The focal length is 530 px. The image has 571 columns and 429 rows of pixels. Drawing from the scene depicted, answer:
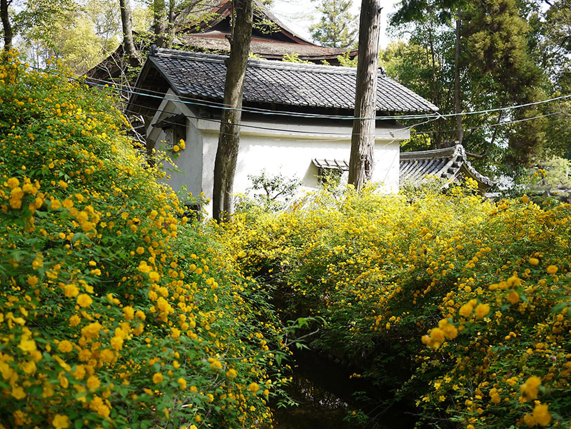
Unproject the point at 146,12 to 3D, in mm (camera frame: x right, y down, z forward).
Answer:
(-5093, -7401, 19402)

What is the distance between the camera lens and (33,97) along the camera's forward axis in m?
4.70

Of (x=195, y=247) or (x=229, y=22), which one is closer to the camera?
(x=195, y=247)

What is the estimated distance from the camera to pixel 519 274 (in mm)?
3144

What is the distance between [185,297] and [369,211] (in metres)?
4.54

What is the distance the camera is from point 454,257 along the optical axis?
4.14m

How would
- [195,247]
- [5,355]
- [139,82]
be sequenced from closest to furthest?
[5,355] < [195,247] < [139,82]

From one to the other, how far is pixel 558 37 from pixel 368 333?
18.6m

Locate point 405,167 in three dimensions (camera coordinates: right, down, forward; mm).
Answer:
(3378, -1311, 14859)

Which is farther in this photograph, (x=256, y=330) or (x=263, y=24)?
(x=263, y=24)

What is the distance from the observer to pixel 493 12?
1902cm

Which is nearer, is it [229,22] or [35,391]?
[35,391]

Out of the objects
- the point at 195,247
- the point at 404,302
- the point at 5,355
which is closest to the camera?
the point at 5,355

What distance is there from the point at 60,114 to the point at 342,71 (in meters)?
10.5

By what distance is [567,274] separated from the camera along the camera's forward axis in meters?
2.40

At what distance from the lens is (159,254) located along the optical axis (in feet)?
9.11

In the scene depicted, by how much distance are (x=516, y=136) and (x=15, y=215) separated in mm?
20492

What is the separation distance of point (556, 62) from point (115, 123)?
19.0 meters

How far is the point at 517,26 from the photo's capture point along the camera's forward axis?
1882 centimetres

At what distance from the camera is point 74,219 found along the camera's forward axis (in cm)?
225

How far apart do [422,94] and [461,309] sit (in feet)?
73.9

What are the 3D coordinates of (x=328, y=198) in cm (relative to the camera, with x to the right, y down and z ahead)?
(68, -26, 845)

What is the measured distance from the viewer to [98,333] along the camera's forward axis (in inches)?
59.7
